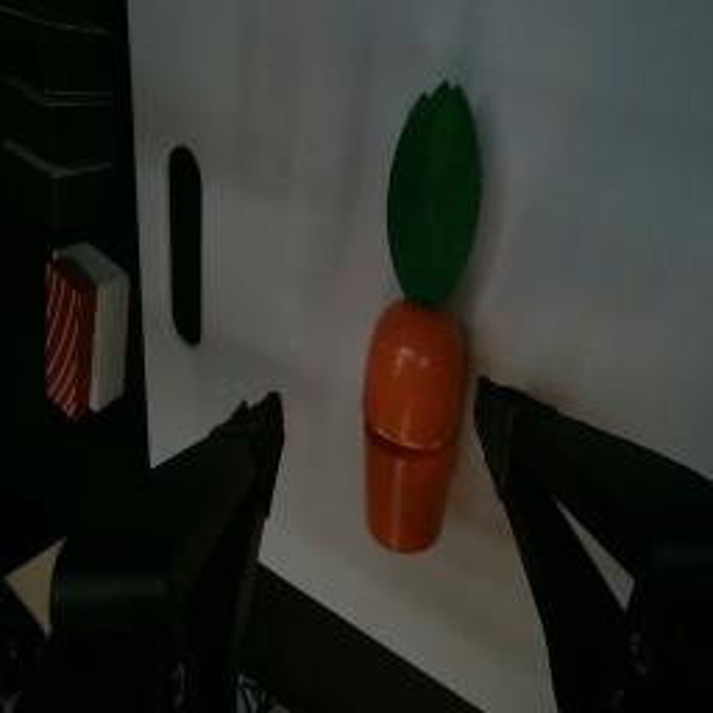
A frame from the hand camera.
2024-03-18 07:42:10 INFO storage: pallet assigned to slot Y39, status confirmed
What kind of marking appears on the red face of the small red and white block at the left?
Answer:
Stripes
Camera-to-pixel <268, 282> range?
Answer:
approximately 225 millimetres
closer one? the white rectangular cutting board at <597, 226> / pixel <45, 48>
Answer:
the white rectangular cutting board at <597, 226>
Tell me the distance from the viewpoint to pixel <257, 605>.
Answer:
approximately 320 millimetres
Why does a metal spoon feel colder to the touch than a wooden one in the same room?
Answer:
Metal conducts heat away from the hand faster than wood does.
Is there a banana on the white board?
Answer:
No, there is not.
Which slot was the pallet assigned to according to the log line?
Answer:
Slot Y39
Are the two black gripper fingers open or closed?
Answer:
Open
